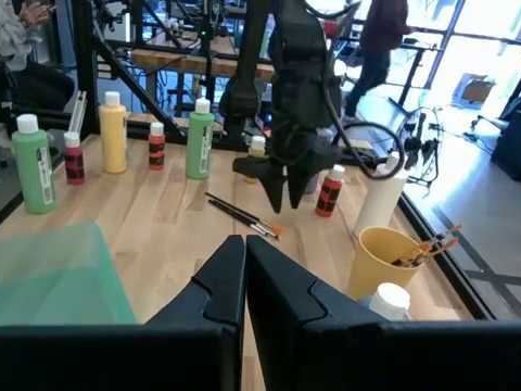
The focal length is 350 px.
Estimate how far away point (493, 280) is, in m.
1.821
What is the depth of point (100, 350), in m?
0.035
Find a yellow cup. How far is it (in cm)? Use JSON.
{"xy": [385, 243], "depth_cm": 47.7}
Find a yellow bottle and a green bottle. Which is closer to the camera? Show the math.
Yellow bottle: at (113, 112), depth ≈ 66.5 cm
Green bottle: at (30, 142), depth ≈ 53.3 cm
Compare the depths: 53.3 < 66.5
Answer: green bottle
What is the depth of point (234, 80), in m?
0.796
